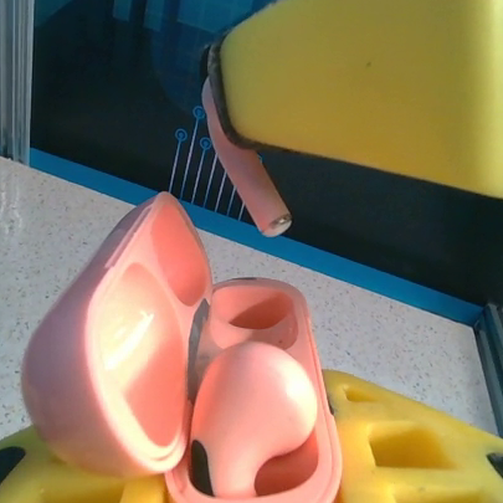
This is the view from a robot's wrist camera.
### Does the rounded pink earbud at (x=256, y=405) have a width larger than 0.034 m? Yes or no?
no

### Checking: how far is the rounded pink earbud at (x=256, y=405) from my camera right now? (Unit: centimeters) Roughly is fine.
6 cm

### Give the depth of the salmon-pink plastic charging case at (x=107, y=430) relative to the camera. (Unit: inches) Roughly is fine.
2 in

